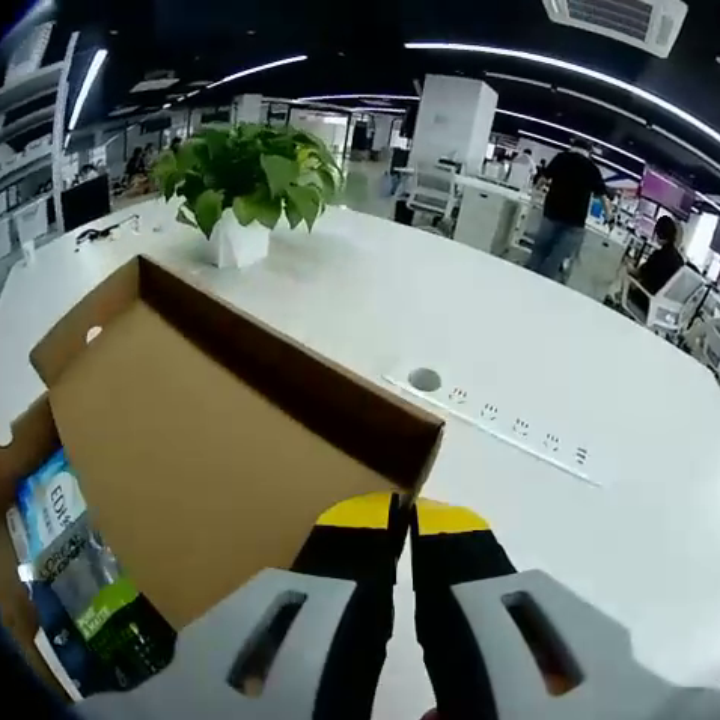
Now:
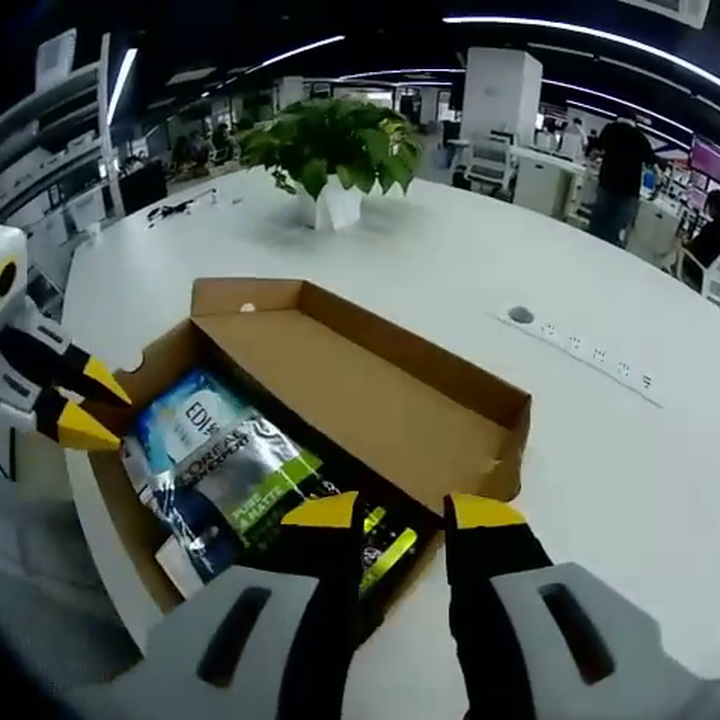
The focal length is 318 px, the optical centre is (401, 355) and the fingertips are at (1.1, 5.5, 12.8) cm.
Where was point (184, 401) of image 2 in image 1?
[51, 481]
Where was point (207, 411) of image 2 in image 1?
[64, 499]
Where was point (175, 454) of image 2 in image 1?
[42, 539]
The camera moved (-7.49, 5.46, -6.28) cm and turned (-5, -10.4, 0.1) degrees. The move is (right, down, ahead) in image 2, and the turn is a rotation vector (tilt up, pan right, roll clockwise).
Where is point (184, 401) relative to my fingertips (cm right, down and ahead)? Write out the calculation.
In image 1: (51, 481)
Lens distortion: too large to triangulate
Depth ≈ 25.4 cm
Right of the camera ≈ -21.1 cm
Down from the camera ≈ 4.4 cm
Offset = (right, down, depth) - fingertips = (-21.1, 4.4, 25.4) - (1.1, 5.5, 12.8) = (-22.2, -1.1, 12.6) cm
If I closed now, would that point be between the fingertips? no
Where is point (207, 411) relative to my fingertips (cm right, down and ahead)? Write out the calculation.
In image 1: (64, 499)
Lens distortion: too large to triangulate
Depth ≈ 24.1 cm
Right of the camera ≈ -17.3 cm
Down from the camera ≈ 5.0 cm
Offset = (right, down, depth) - fingertips = (-17.3, 5.0, 24.1) - (1.1, 5.5, 12.8) = (-18.4, -0.5, 11.3) cm
If I closed now, would that point be between the fingertips? no
